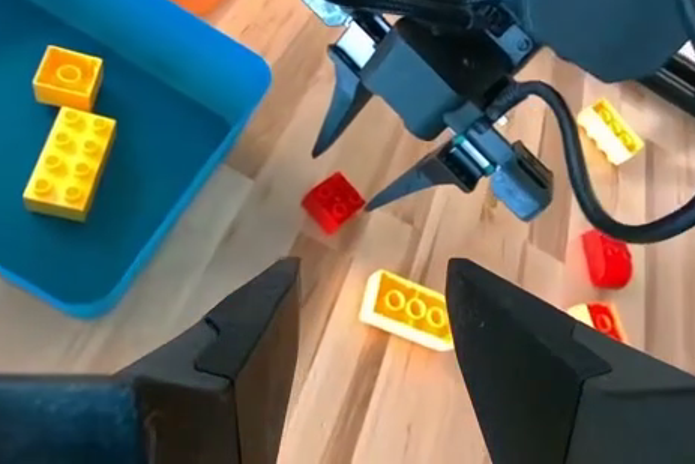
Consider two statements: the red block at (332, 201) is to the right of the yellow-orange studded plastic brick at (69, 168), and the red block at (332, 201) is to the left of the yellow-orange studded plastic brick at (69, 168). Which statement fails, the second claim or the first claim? the second claim
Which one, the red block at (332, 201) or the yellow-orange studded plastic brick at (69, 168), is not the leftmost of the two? the red block
